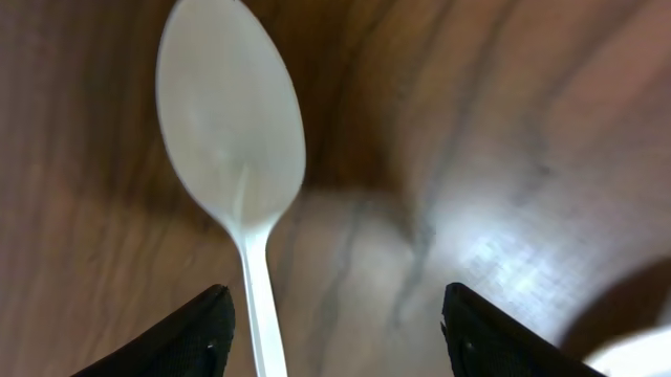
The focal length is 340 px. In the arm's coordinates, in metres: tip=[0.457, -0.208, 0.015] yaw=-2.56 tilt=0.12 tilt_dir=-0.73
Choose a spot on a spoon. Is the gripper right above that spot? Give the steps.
Spoon: pixel (229, 114)
Spot straight below the gripper: (334, 271)
Error right in the picture ≈ -0.029 m
Error up in the picture ≈ 0.052 m
Picture right, in the arm's axes = (cos(yaw), sin(yaw)) = (cos(-2.56), sin(-2.56)) = (-0.836, -0.549)
Picture up, in the arm's axes = (-sin(yaw), cos(yaw)) = (0.549, -0.836)
Move = error right × picture right + error up × picture up = -0.029 × (-0.836, -0.549) + 0.052 × (0.549, -0.836) = (0.053, -0.028) m
New position = tip + move = (0.457, -0.208) + (0.053, -0.028) = (0.510, -0.236) m
Distance to move = √(0.053² + (-0.028)²) = 0.060 m
Lined up (within 0.02 m)? 0.060 ≥ 0.02, so no
